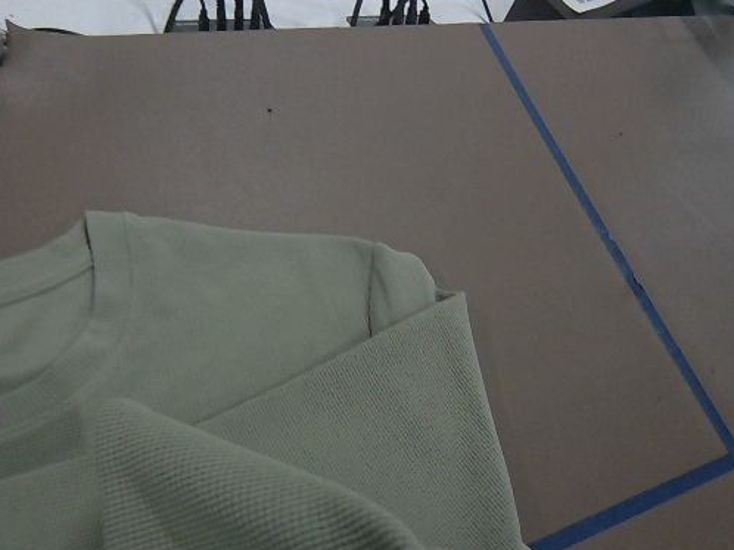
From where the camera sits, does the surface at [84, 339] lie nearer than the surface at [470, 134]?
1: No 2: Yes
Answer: 2
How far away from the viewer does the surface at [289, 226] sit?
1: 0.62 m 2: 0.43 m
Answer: 2
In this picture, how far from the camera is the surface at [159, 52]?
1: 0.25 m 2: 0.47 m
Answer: 2
